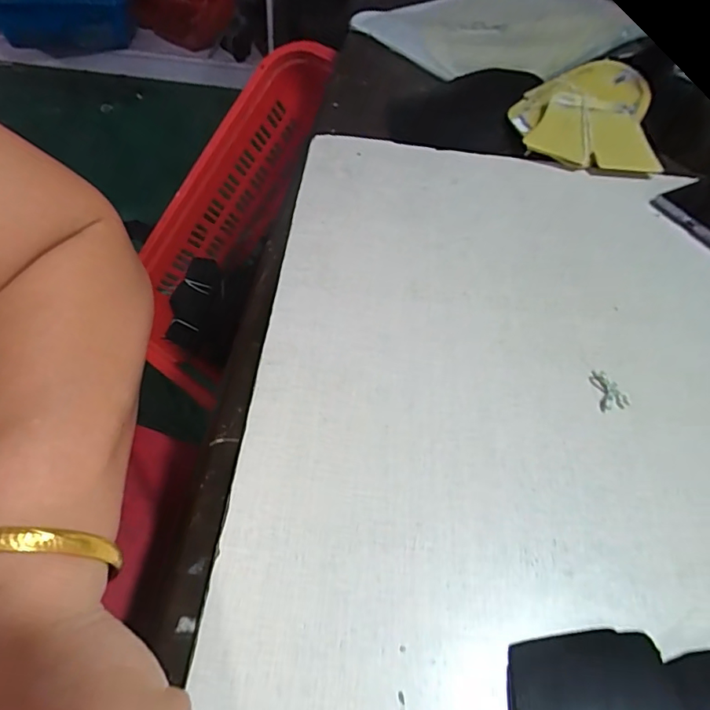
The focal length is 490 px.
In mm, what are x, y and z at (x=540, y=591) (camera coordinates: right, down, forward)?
(87, 111, 230)

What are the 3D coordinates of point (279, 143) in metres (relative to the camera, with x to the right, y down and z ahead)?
(-0.135, -0.381, 0.879)

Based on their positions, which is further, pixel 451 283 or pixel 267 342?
pixel 451 283

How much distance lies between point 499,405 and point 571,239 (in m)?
0.164

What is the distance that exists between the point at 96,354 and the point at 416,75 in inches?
18.71

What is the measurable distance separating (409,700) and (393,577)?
4.7 centimetres

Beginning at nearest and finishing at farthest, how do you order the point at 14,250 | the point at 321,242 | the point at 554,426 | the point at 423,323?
the point at 14,250
the point at 554,426
the point at 423,323
the point at 321,242

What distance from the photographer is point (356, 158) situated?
16.57 inches

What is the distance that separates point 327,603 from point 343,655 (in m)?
0.021

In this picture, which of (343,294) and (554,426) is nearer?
(554,426)

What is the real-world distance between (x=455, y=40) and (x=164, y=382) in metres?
0.603

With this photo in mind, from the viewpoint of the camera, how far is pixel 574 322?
329 mm

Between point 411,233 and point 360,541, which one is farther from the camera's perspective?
point 411,233

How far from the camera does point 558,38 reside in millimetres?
499

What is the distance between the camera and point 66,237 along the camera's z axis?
23.7cm

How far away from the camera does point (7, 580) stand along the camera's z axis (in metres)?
0.148

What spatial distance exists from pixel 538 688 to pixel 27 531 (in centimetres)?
20.7

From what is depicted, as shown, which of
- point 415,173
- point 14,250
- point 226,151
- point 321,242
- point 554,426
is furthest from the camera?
point 226,151

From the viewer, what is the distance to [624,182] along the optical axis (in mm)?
414

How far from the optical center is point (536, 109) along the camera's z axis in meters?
0.442

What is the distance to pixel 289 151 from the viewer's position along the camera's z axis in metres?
0.887

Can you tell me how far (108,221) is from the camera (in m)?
0.258

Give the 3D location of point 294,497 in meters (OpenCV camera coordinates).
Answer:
(-0.030, 0.072, 0.247)
